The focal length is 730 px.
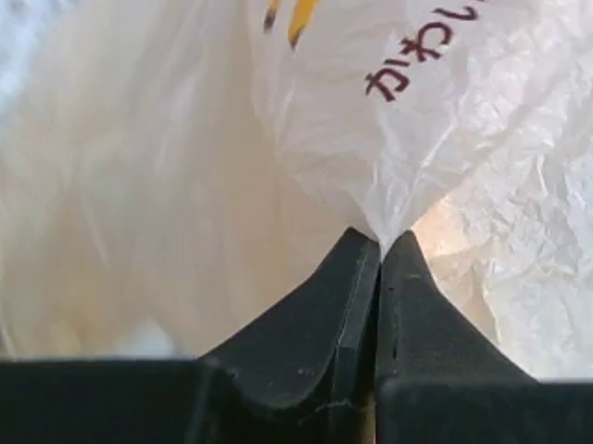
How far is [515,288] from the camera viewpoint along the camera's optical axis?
0.15 m

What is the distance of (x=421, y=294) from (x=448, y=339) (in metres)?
0.02

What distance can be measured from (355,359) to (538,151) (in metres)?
0.09

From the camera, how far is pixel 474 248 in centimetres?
14.4

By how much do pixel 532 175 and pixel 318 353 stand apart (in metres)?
0.09

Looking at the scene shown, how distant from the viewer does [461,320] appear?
0.09m

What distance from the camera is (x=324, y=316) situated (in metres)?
0.10

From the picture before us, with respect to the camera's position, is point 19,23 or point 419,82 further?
point 19,23

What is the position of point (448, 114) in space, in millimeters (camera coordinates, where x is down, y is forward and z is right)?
(-21, 140, 30)

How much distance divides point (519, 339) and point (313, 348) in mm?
74

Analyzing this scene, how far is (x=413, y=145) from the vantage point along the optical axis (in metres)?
0.14

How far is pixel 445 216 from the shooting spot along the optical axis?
14.2cm

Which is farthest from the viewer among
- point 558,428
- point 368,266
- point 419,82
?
point 419,82

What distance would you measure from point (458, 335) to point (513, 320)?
2.48 inches

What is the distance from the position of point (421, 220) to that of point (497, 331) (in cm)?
2.7

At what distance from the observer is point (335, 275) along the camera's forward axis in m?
0.11

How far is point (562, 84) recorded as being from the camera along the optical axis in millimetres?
156

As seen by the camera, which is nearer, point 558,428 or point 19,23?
point 558,428

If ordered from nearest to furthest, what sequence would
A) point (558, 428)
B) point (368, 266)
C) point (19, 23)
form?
point (558, 428), point (368, 266), point (19, 23)

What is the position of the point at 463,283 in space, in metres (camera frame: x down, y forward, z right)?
(0.012, 0.143, 0.033)

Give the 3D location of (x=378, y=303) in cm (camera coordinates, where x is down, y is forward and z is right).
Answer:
(1.1, 10.2, 1.2)

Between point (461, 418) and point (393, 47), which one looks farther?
point (393, 47)

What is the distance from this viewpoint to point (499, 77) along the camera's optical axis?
0.484ft
